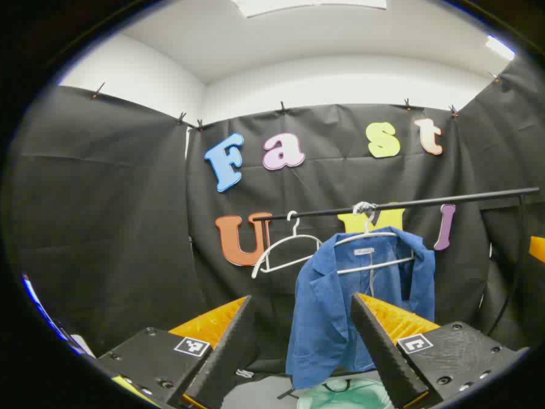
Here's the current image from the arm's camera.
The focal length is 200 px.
**Question:** Based on this photo, what's the distance between the blue jacket at (334, 307) and the spot at pixel (390, 247)? A rough figure will do. Tell me briefly.
**Answer:** Roughly 0.23 metres.

**Question:** Say how far the spot at pixel (322, 193) is from the spot at pixel (329, 131). A rough figure will do. Tell me briefly.
**Answer:** Just about 0.40 metres.

**Question:** For this image, determine the depth of the blue jacket at (334, 307). A rough figure will do. Tell me briefly.
**Answer:** 0.38 metres, roughly.

**Question:** The spot at pixel (275, 322) is further than the spot at pixel (344, 288) by how much? A rough figure will do. Answer in a sentence.
**Answer:** It's 0.44 metres deeper.

**Question:** Give me the depth of the spot at pixel (322, 193). A rough figure will do. Tell me briefly.
**Answer:** 0.91 metres.

